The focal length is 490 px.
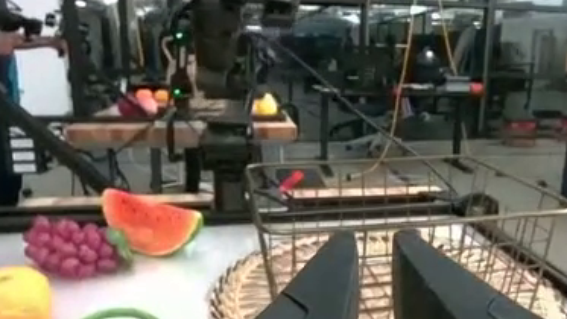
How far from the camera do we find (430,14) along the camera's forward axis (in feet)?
15.168

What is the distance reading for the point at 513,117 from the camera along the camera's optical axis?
15.645 ft

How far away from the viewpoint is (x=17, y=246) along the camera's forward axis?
2.262 ft

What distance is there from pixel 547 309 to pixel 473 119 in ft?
15.367

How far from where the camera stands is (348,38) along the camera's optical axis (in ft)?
15.579

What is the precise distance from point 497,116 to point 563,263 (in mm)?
2601

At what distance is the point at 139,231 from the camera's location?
64.4 cm

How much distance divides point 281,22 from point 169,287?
0.324 metres

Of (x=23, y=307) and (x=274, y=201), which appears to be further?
(x=274, y=201)

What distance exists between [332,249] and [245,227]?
2.186 feet

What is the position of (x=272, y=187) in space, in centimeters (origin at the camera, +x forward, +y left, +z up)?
(79.6, 1.5, -4.5)

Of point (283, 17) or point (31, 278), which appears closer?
point (31, 278)

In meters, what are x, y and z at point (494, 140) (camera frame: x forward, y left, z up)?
(4.821, -2.145, 0.197)

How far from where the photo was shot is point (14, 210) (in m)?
0.777

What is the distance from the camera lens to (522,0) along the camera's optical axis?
15.095 feet

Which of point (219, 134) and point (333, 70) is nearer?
point (219, 134)

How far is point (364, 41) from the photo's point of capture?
4754 millimetres
